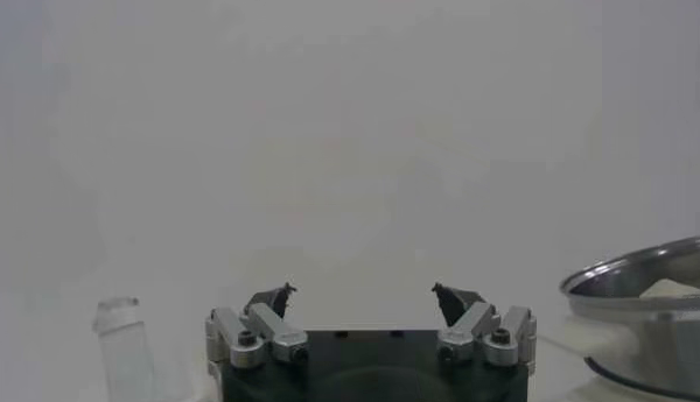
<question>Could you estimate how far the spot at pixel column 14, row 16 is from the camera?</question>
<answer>In camera coordinates, the spot at pixel column 14, row 16 has a depth of 63.7 cm.</answer>
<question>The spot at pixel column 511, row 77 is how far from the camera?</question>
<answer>The distance between the lens and the spot at pixel column 511, row 77 is 61.8 cm.</answer>
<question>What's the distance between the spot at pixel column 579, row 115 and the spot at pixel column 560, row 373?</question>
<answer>The actual distance between the spot at pixel column 579, row 115 and the spot at pixel column 560, row 373 is close to 41.5 cm.</answer>
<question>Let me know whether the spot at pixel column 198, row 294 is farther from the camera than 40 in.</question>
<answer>no</answer>
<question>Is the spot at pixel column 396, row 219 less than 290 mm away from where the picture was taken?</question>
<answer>no</answer>
